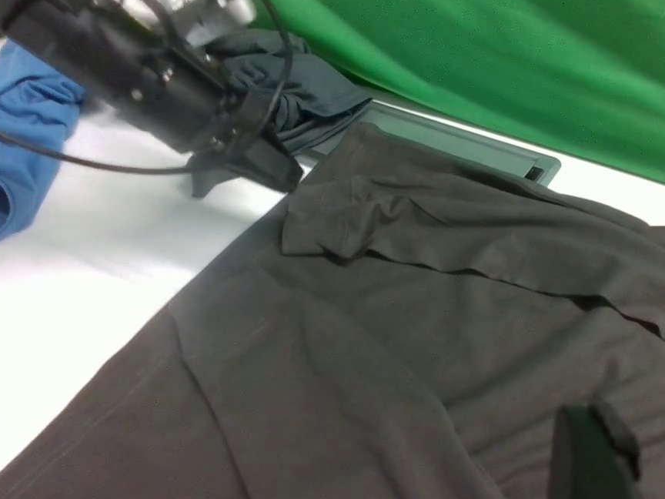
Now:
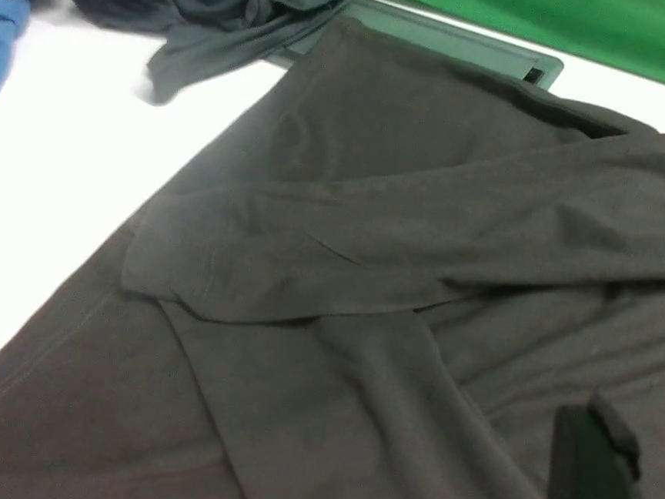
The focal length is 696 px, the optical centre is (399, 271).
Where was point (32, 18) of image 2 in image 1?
[81, 121]
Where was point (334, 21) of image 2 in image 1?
[354, 126]
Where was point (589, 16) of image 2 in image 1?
[582, 121]
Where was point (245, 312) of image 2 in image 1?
[275, 387]
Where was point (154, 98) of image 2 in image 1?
[191, 193]
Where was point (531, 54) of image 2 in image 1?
[532, 154]
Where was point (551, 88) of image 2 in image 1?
[550, 184]
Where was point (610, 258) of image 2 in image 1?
[608, 338]
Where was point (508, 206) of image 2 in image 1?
[513, 291]
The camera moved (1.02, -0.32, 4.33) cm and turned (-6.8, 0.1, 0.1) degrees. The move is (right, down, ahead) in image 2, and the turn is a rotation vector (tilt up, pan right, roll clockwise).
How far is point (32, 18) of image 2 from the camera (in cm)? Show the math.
Match in image 1: (81, 121)
Lens distortion: small
Without the rotation = (81, 121) rotated by (6.8, -0.1, -0.1) degrees = (68, 32)
Parallax in x = 68 − 32 = 36 px
Pixels from centre = 68 − 399 = -331 px
Depth = (focal length × move right − pixels from centre × move ahead) ÷ parallax = (696 × 1.02 − (-331) × 4.33) ÷ 36 = (709.92 − (-1433.23)) ÷ 36 = 2143.15 ÷ 36 = 59.5 cm
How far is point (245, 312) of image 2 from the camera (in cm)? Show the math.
Match in image 1: (275, 387)
Lens distortion: small
Without the rotation = (275, 387) rotated by (6.8, -0.1, -0.1) degrees = (275, 304)
Parallax in x = 275 − 245 = 30 px
Pixels from centre = 275 − 399 = -124 px
Depth = (focal length × move right − pixels from centre × move ahead) ÷ parallax = (696 × 1.02 − (-124) × 4.33) ÷ 30 = (709.92 − (-536.92)) ÷ 30 = 1246.84 ÷ 30 = 41.6 cm
